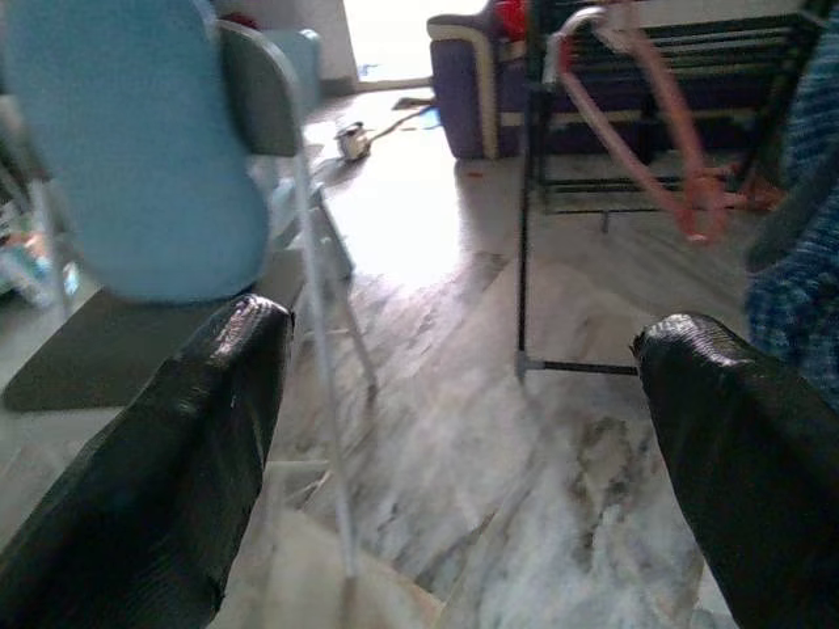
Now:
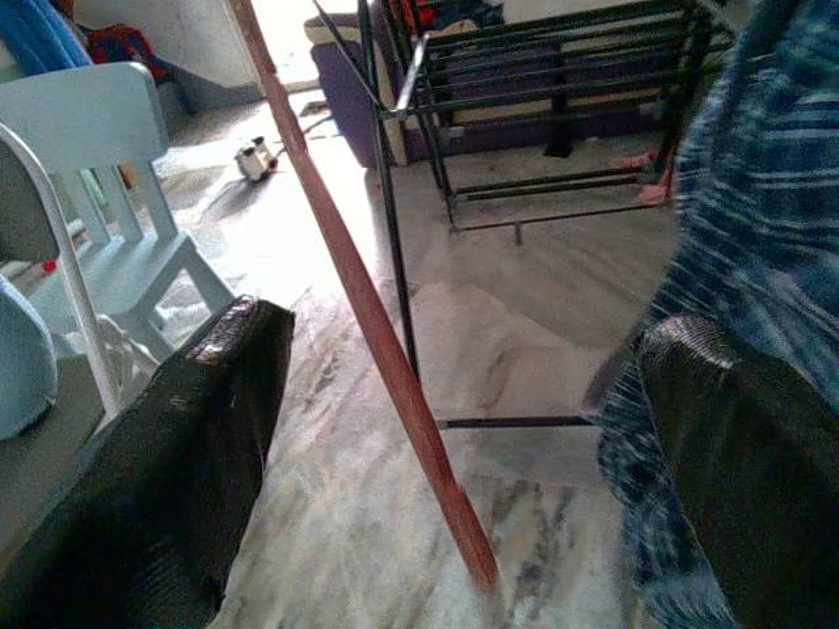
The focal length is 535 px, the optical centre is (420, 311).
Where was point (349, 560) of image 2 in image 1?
[454, 463]
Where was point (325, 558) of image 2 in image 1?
[433, 460]
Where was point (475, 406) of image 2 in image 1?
[564, 357]
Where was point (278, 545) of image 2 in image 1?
[390, 447]
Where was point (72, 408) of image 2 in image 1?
[275, 283]
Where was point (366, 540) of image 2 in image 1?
[469, 450]
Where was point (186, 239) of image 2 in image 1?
[318, 189]
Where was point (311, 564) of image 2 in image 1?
[420, 463]
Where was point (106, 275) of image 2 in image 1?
hidden
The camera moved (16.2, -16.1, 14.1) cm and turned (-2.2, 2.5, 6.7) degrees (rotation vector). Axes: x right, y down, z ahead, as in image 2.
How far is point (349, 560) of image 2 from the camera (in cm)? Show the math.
Same point in image 1: (454, 463)
Lens distortion: small
With the camera's turn undone = (454, 463) rotated by (2.2, -2.5, -6.7) degrees = (447, 437)
Shift in y = 437 − 560 = -123 px
Pixels from centre = 437 − 311 = 126 px
Depth = (focal length × move down − pixels from centre × move ahead) / shift = (535 × (-16.1) − 126 × 14.1) / (-123) = (-8613.5 − 1776.6) / (-123) = -10390.1 / (-123) = 84.5 cm
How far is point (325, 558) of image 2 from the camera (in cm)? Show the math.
Same point in image 1: (433, 460)
Lens distortion: small
With the camera's turn undone = (433, 460) rotated by (2.2, -2.5, -6.7) degrees = (426, 437)
Shift in y = 437 − 558 = -121 px
Pixels from centre = 437 − 311 = 126 px
Depth = (focal length × move down − pixels from centre × move ahead) / shift = (535 × (-16.1) − 126 × 14.1) / (-121) = (-8613.5 − 1776.6) / (-121) = -10390.1 / (-121) = 85.9 cm
